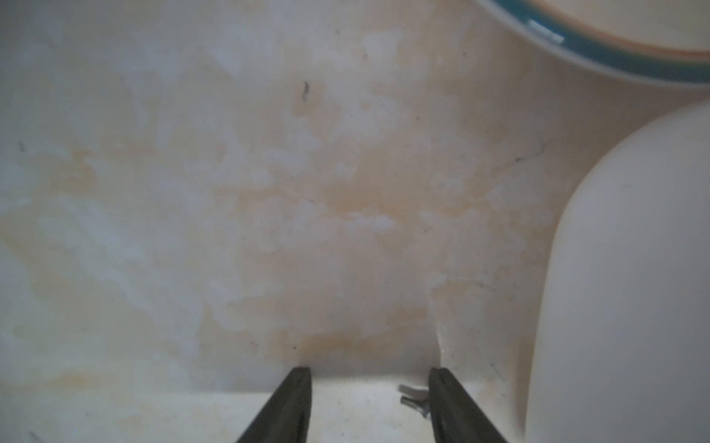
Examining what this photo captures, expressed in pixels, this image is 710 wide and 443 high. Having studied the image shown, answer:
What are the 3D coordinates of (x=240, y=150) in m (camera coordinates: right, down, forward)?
(-0.036, -0.022, 0.075)

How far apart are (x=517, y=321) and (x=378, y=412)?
0.205 feet

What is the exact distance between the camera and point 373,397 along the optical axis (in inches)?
3.81

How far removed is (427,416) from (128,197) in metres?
0.13

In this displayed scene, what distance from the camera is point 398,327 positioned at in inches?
3.55

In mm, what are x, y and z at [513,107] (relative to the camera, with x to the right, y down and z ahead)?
(46, -34, 74)

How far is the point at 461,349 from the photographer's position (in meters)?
0.09

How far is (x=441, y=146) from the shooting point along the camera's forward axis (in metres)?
0.08

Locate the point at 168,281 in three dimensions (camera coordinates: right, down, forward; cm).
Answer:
(-6.5, 1.7, 8.4)

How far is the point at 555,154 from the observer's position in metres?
0.08

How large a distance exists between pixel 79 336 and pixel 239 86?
0.10 metres

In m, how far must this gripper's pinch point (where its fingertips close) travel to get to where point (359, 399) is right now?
0.01

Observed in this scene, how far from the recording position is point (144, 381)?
92mm

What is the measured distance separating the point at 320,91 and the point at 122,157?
6.2cm

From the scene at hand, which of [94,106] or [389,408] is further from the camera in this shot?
[389,408]

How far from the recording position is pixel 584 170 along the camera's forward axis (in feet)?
0.26

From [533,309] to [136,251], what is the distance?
0.449 ft

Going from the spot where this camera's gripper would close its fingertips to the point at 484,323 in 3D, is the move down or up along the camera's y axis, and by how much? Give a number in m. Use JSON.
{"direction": "up", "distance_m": 0.018}

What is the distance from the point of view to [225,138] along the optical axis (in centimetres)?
7.4

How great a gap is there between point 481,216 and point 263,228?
71 mm

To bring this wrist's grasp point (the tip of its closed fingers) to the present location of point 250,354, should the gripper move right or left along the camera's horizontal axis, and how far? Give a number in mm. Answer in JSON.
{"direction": "left", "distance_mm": 40}

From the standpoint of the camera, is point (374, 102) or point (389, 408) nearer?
point (374, 102)

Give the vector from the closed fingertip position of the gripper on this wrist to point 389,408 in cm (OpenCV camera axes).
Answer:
(1.2, 1.6, 0.3)

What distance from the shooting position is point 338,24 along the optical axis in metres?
0.07
